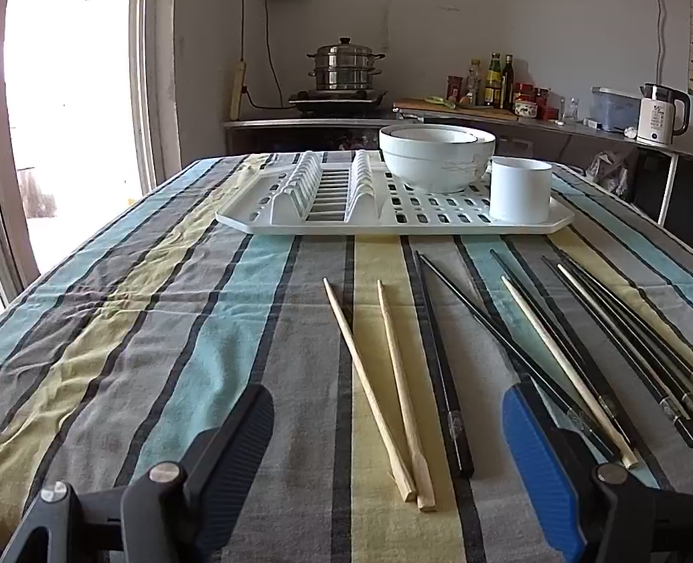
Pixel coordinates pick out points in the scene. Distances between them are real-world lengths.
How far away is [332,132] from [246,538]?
158.3 cm

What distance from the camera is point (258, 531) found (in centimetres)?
14.1

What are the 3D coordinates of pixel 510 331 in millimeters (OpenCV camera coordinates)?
(109, 33, 259)

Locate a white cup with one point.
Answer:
(521, 191)

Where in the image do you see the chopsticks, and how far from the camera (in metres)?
[527, 365], 0.224 metres

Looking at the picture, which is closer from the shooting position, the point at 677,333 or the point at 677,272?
the point at 677,333

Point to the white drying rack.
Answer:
[446,217]

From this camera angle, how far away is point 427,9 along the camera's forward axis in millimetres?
1504

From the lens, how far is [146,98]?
3.743ft

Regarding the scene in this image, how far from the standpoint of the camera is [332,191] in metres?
0.524

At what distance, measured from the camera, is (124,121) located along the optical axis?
119.3cm

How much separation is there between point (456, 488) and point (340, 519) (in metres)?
0.052

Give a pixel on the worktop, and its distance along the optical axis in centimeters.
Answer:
(124,331), 26.5 centimeters

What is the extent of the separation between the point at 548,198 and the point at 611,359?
0.737ft

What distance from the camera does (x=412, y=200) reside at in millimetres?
496

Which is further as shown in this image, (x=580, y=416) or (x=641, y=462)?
(x=580, y=416)

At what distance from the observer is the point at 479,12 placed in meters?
1.454

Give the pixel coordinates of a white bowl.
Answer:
(436, 157)

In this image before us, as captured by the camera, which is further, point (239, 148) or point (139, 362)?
point (239, 148)

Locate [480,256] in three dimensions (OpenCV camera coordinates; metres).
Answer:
(0.120, -0.022, 0.358)

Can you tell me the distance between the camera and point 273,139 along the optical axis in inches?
62.87

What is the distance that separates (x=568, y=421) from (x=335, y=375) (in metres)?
0.131
